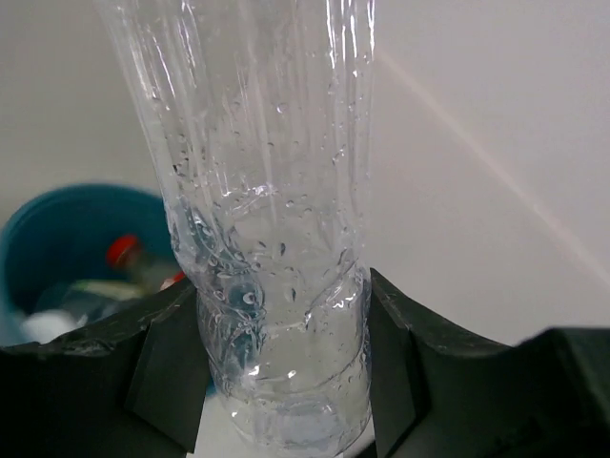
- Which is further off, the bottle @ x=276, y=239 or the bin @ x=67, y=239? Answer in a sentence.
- I think the bin.
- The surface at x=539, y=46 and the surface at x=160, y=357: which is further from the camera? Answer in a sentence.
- The surface at x=539, y=46 sits farther back.
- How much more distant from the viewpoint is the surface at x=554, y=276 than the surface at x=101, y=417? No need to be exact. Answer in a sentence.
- The surface at x=554, y=276 is farther by 40 centimeters.
